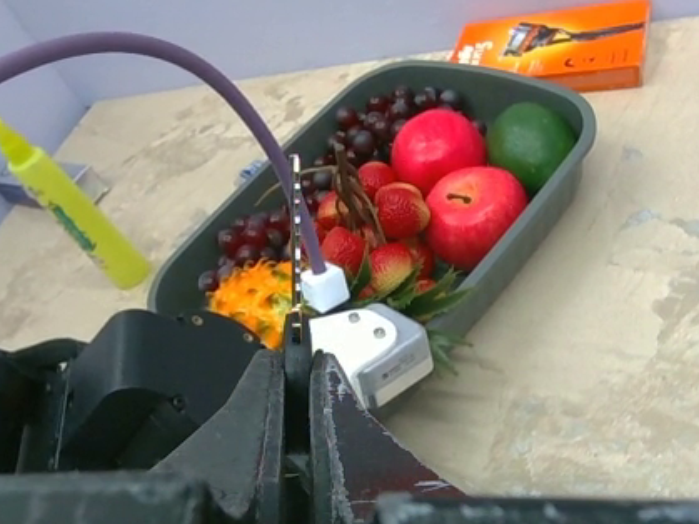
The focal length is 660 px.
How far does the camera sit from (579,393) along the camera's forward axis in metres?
0.43

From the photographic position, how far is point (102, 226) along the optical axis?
2.033 ft

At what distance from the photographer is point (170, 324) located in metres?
0.23

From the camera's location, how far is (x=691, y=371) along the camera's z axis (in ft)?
1.36

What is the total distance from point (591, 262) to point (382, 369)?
25.7 cm

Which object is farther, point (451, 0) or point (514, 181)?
point (451, 0)

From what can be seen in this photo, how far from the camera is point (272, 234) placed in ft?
1.82

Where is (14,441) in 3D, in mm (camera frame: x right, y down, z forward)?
(-126, 67, 234)

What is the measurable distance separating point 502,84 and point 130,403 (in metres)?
0.45

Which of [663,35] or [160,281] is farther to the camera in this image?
[663,35]

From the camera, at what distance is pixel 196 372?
219mm

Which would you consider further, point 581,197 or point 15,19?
point 15,19

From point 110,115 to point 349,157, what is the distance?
1.619ft

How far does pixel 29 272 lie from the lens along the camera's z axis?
0.76 metres

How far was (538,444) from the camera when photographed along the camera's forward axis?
416 mm

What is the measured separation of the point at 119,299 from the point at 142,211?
0.13 m

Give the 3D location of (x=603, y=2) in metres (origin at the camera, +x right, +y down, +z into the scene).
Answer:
(0.240, -0.246, 0.647)

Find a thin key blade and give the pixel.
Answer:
(296, 211)
